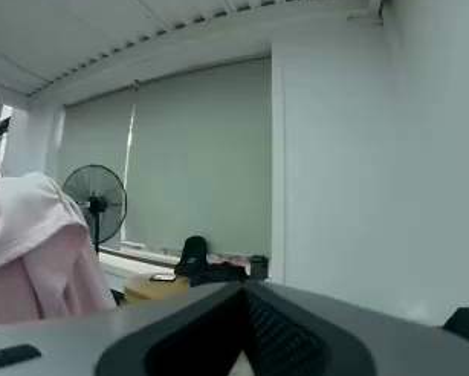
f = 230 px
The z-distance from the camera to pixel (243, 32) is 1.83 m.
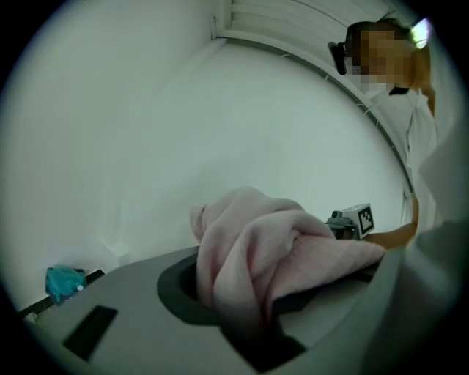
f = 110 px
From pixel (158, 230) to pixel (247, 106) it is 0.99 m.
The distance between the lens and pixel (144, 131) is 0.57 m.
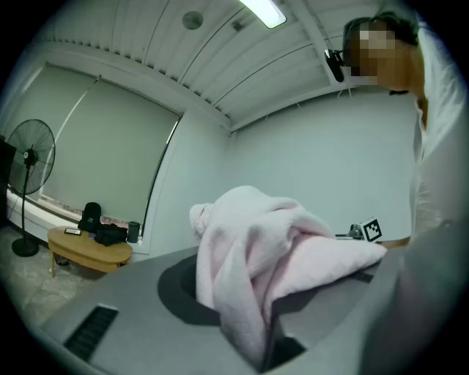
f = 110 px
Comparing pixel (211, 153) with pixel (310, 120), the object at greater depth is pixel (211, 153).
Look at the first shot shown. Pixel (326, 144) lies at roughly 1.59 m from the camera.
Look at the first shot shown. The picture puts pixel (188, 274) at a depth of 1.94 m.
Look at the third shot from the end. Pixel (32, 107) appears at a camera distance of 3.40 m.
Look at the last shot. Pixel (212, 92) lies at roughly 1.49 m from the camera.
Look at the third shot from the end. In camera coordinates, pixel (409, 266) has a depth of 1.32 m.
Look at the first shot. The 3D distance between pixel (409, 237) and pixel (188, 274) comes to 1.74 m.
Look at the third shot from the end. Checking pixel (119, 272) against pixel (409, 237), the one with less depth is pixel (409, 237).
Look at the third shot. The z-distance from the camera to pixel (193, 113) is 1.61 m.
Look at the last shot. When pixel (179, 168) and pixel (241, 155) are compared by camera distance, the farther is pixel (241, 155).
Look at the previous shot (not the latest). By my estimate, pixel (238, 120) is 0.65 m from the camera.
